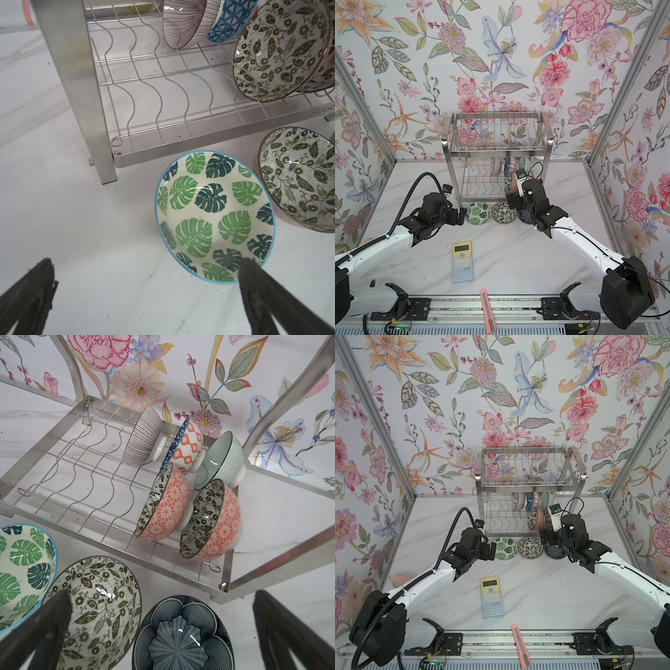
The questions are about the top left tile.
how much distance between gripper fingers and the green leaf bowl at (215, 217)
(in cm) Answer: 16.4 centimeters
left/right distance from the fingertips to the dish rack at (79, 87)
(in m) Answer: left 0.038 meters
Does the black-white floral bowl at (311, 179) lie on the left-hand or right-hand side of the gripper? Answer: right
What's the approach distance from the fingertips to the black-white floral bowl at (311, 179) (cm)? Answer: 15.1 centimeters
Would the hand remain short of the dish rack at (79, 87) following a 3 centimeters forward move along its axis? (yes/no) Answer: yes
